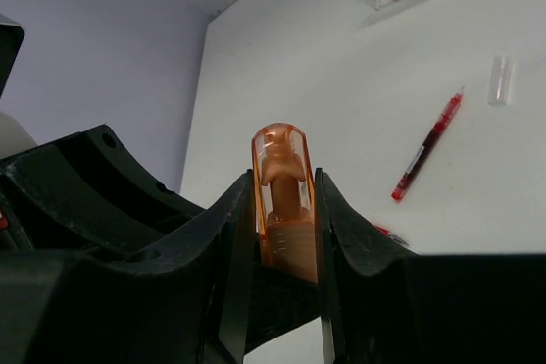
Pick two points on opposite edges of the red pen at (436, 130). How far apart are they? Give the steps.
Physical size ≈ 12.3 cm
Opposite edges: (394, 199), (463, 89)
Size in pixels = √((463 − 394)² + (199 − 89)²) = 130 px
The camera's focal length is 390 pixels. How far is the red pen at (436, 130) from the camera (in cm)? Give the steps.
Depth = focal length × physical size / size in pixels = 390 × 12.3 / 130 = 36.9 cm
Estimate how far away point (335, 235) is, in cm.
8.8
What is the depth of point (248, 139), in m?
0.615
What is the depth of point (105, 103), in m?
0.709
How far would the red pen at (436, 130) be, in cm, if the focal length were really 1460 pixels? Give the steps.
Depth = focal length × physical size / size in pixels = 1460 × 12.3 / 130 = 138.1 cm
